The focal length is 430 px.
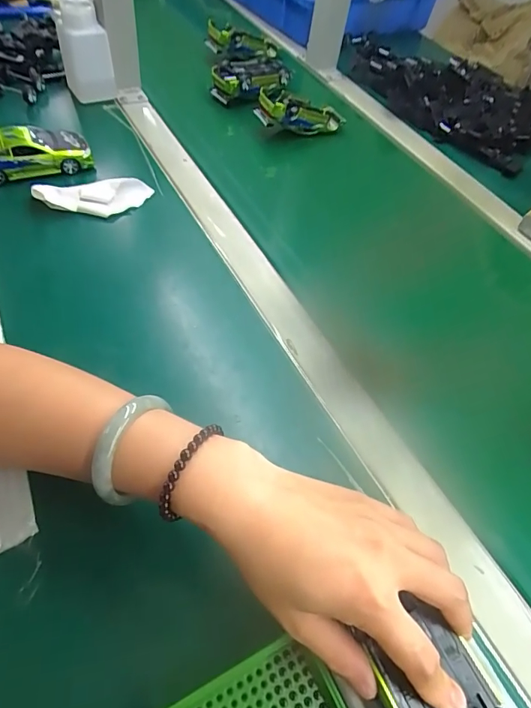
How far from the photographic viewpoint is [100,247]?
17.96 inches

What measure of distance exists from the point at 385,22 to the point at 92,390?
36.11 inches

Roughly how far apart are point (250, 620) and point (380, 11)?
0.97 meters

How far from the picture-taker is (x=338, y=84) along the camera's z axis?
0.73 m

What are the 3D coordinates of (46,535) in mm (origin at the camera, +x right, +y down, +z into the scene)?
(-143, 118, 283)

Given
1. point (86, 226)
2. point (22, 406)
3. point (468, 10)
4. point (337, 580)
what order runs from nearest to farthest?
point (337, 580) < point (22, 406) < point (86, 226) < point (468, 10)

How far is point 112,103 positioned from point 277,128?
223mm

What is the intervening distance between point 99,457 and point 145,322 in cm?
20.6

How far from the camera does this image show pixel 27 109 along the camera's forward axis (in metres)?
0.58

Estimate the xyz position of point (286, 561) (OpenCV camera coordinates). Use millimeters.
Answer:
(10, 98, 204)

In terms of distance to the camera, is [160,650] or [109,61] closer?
[160,650]

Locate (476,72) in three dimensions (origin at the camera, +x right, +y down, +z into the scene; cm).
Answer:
(34.6, -46.1, 71.1)

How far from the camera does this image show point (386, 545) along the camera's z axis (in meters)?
0.21

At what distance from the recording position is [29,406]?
247mm

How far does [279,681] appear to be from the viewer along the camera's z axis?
0.24 meters

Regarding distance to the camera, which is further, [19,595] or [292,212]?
[292,212]

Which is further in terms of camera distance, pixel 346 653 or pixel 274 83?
pixel 274 83

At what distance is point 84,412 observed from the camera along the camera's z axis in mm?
253

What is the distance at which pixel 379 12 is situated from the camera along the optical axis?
794mm

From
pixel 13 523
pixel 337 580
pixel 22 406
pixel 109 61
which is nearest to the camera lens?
pixel 337 580

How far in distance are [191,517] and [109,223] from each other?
1.144ft

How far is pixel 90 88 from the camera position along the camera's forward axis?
0.59 m

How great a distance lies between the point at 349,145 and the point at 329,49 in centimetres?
25.0
